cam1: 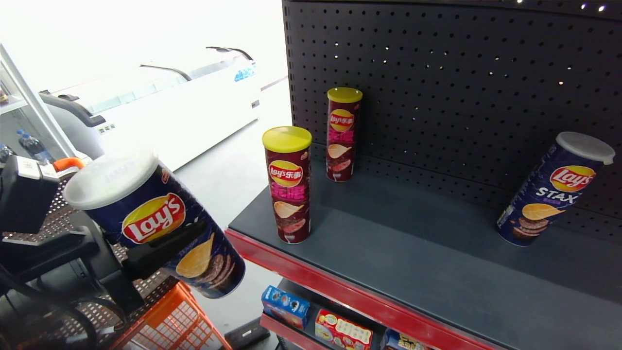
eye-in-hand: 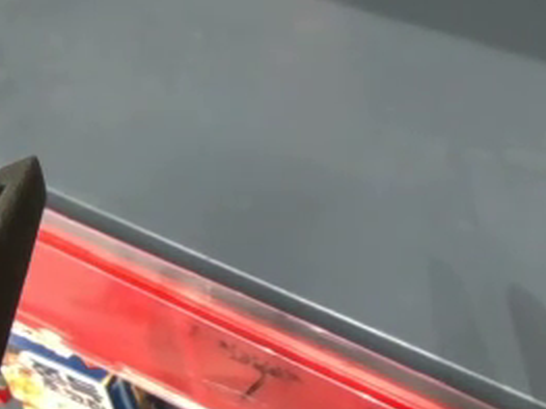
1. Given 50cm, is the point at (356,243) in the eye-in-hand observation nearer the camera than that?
Yep.
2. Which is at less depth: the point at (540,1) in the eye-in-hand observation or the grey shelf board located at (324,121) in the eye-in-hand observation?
The grey shelf board located at (324,121) in the eye-in-hand observation.
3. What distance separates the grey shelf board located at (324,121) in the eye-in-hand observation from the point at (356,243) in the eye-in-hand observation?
6cm.
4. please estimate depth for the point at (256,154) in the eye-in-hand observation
24cm.
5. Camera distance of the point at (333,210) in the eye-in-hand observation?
22cm.
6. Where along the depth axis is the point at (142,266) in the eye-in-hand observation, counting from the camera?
21cm.
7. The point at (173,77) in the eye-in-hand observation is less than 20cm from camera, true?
Nope.
